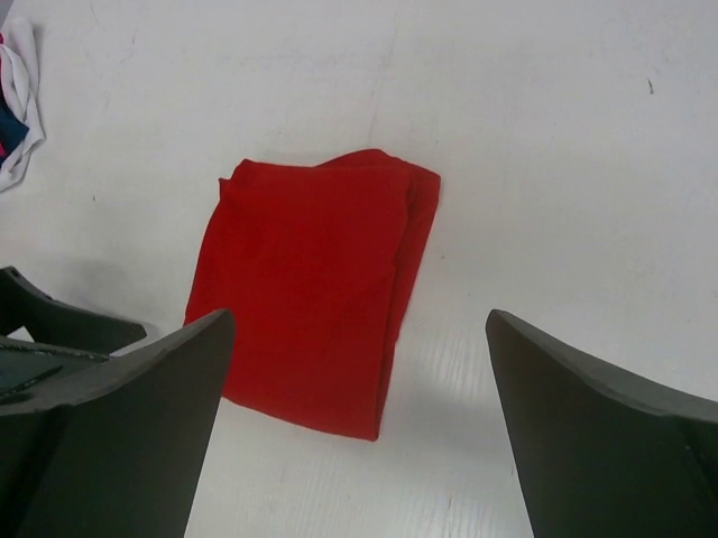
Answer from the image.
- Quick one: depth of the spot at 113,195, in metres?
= 0.464
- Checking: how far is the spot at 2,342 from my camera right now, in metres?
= 0.255
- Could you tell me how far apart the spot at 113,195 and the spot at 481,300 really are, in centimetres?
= 39.4
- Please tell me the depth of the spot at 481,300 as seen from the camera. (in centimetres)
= 32.1
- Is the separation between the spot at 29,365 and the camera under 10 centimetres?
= no
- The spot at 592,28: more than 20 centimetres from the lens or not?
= yes
